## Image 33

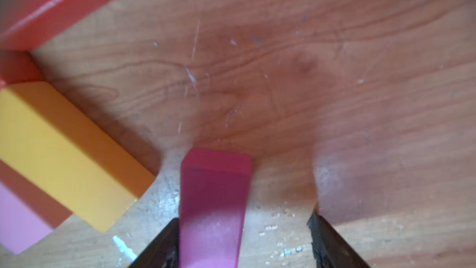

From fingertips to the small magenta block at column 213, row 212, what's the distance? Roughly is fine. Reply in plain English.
Estimated at 1 inch.
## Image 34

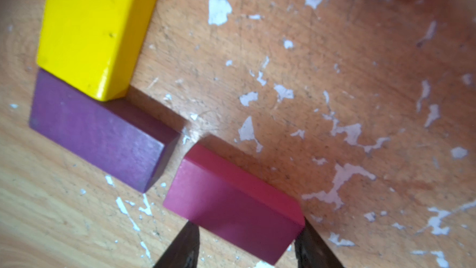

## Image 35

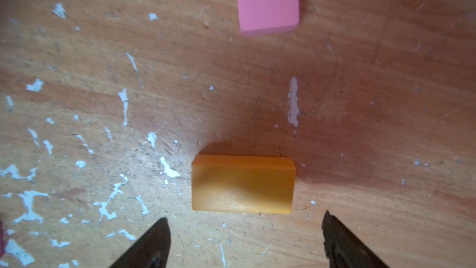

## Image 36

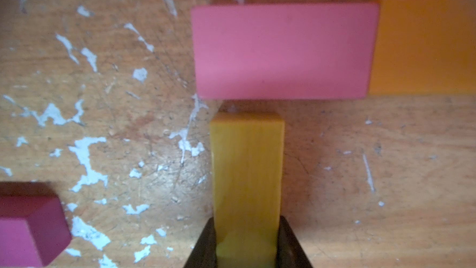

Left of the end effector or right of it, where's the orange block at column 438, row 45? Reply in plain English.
Looks like right.
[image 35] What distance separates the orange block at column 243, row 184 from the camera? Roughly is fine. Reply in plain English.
Estimated at 4 inches.
